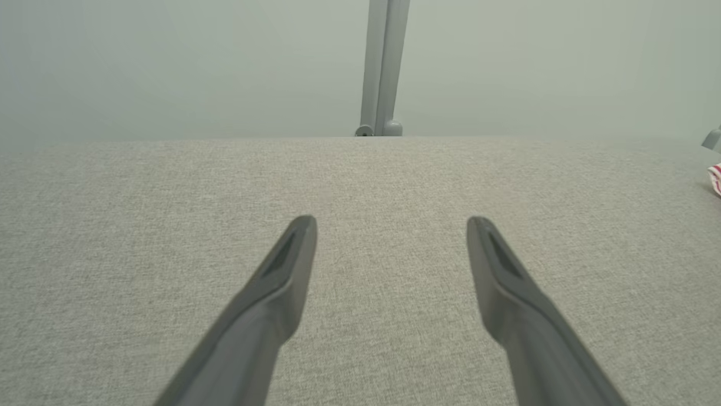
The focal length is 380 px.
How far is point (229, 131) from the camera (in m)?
0.670
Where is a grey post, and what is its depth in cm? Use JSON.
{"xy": [384, 35], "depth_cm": 65.9}
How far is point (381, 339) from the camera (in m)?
0.200
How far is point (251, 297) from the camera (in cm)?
7.6
